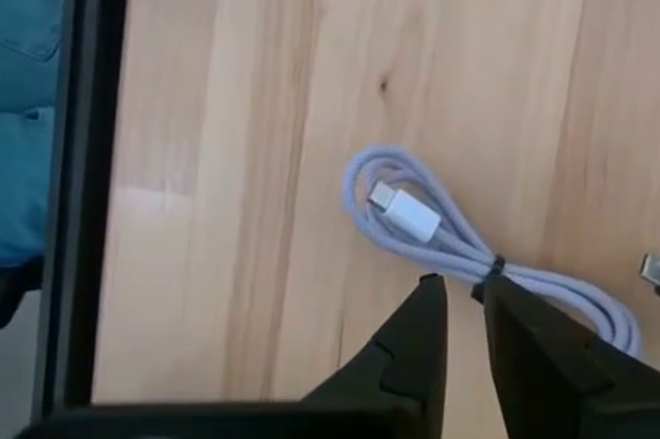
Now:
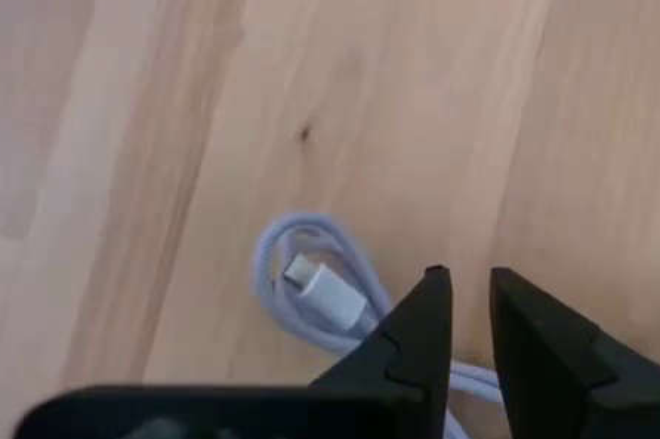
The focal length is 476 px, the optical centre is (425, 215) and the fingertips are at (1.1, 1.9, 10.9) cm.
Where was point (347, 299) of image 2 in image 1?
[423, 217]
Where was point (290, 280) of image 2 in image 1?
[375, 203]
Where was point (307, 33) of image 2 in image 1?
out of view
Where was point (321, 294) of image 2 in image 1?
[400, 214]
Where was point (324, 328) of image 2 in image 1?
[408, 242]
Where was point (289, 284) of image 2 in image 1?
[375, 207]
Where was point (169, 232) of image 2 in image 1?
[289, 180]
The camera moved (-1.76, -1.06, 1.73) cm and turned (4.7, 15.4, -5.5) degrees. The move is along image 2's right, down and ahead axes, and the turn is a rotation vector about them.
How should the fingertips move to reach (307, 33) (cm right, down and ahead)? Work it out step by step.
Match in image 1: out of view, so can't triangulate
Depth ≈ 13.6 cm
Right of the camera = (x - centre x) × depth / focal length = (307 - 425) × 13.6 / 476 = -3.4 cm
Down from the camera = (y - centre y) × depth / focal length = (33 - 215) × 13.6 / 476 = -5.2 cm
Offset = (right, down, depth) - fingertips = (-3.4, -5.2, 13.6) - (1.1, 1.9, 10.9) = (-4.5, -7.1, 2.7) cm
If I closed now, would that point be between the fingertips? no
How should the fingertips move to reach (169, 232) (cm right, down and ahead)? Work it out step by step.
Match in image 1: (289, 180)
Lens distortion: small
Corrected for the turn = (289, 180) rotated by (-4.7, -15.4, 5.5) degrees = (139, 196)
Disparity in y = 196 - 232 = -36 px
Pixels from centre = 196 - 215 = -19 px
Depth = (focal length × move down - pixels from centre × move ahead) / disparity = (476 × (-1.06) - (-19) × 1.73) / (-36) = (-504.56 - (-32.87)) / (-36) = -471.69 / (-36) = 13.1 cm
Right of the camera = (x - centre x) × depth / focal length = (169 - 425) × 13.1 / 476 = -7.0 cm
Down from the camera = (y - centre y) × depth / focal length = (232 - 215) × 13.1 / 476 = 0.5 cm
Offset = (right, down, depth) - fingertips = (-7.0, 0.5, 13.1) - (1.1, 1.9, 10.9) = (-8.1, -1.4, 2.2) cm
If I closed now, would that point be between the fingertips? no
